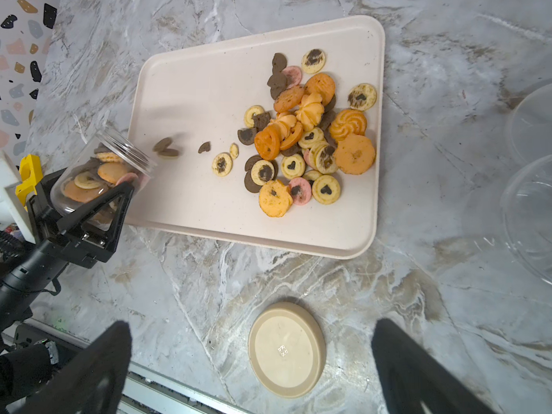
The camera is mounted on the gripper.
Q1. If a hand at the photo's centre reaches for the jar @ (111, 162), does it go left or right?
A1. left

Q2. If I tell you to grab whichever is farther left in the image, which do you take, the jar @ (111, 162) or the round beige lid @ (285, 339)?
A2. the jar

